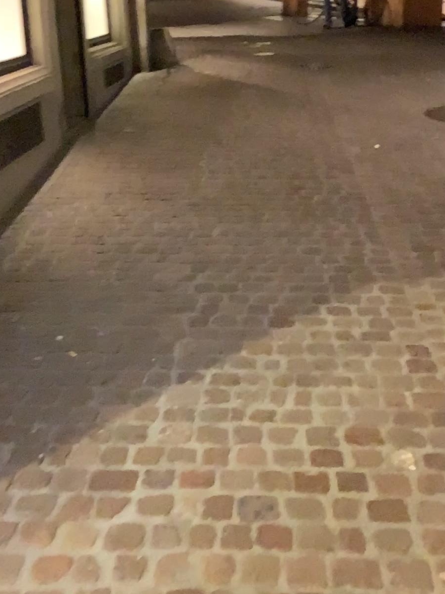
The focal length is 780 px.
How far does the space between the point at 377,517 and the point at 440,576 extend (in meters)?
0.23

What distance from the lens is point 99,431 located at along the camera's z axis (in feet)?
7.76

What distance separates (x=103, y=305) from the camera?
3148mm

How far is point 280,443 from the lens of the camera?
2298 mm

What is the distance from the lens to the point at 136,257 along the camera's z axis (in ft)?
11.9

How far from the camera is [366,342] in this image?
2.84 metres

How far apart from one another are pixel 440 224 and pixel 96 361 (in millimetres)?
2069

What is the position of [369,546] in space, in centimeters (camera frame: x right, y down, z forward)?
(36, 60, 189)

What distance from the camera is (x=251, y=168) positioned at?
4961 millimetres

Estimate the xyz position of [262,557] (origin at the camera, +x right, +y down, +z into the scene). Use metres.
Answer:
(0.10, 0.62, 1.87)

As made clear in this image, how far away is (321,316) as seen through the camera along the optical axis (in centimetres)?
304

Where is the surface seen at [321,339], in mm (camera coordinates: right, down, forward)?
(366, 155, 2876)

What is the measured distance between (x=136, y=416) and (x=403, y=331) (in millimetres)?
1085

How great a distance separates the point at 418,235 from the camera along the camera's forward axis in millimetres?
3838

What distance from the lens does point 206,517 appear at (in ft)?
6.59
